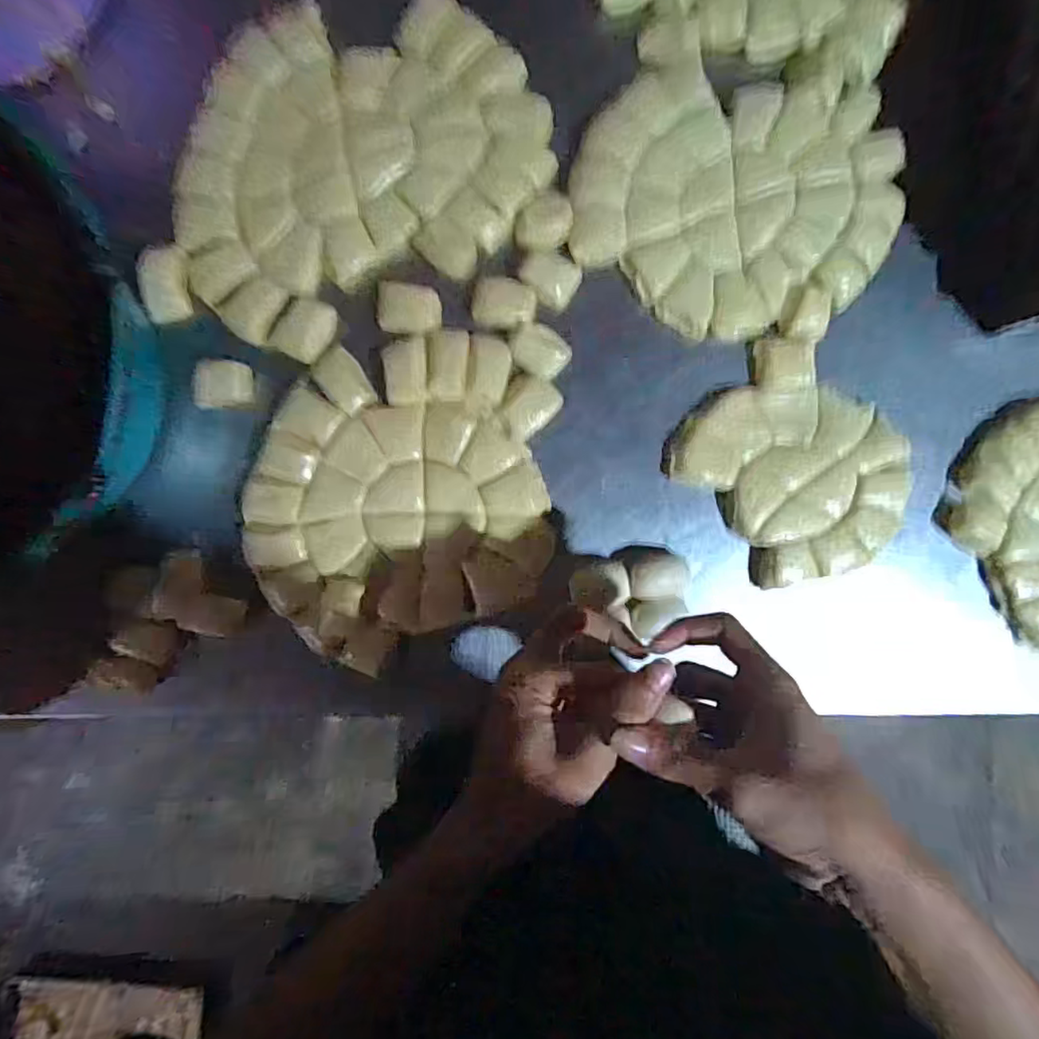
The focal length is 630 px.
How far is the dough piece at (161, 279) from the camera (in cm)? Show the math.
Endpoints: (159, 246), (169, 324)
Real span ≈ 5.3 cm
Span in the image = √((169 - 159)² + (324 - 246)²) = 79 px
Distance from the camera = focal length × real span / span in the image = 630 × 5.3 / 79 = 42.3 cm
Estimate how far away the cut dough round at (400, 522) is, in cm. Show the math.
Endpoints: (383, 350), (383, 665)
Real span ≈ 22.4 cm
Span in the image = 665 - 350 = 315 px
Distance from the camera = focal length × real span / span in the image = 630 × 22.4 / 315 = 44.8 cm
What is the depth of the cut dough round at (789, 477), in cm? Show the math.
Endpoints: (712, 396), (877, 556)
Real span ≈ 17.1 cm
Span in the image = √((877 - 712)² + (556 - 396)²) = 230 px
Distance from the camera = focal length × real span / span in the image = 630 × 17.1 / 230 = 46.8 cm
